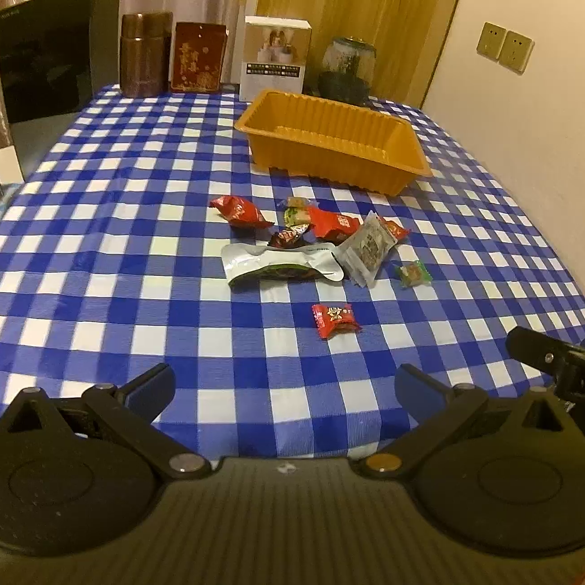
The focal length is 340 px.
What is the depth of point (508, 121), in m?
0.542
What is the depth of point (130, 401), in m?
0.093
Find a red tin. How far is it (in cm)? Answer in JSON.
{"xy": [200, 56], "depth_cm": 57.2}
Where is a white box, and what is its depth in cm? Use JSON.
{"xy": [276, 59], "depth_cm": 57.6}
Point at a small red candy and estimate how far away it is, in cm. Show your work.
Position in the image: (336, 318)
Edge pixels: (315, 323), (353, 312)
Size in pixels = √((353 - 315)² + (323 - 312)²) = 40 px
Physical size ≈ 3.6 cm
Distance = focal length × physical size / size in pixels = 340 × 3.6 / 40 = 30.6 cm
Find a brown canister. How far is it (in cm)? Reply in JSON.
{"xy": [145, 54], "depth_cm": 52.4}
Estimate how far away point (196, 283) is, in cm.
30.7
